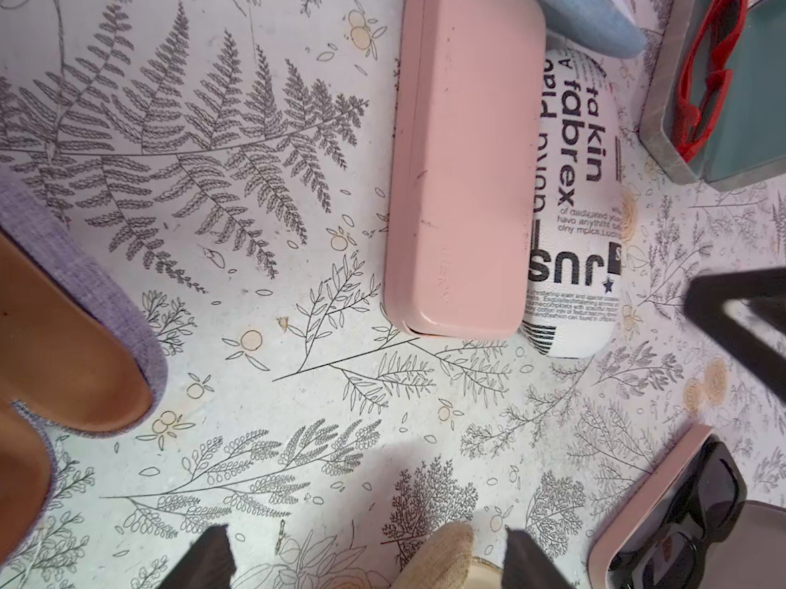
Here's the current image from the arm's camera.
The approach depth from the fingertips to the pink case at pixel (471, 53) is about 0.165 m.
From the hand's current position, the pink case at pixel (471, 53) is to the right.
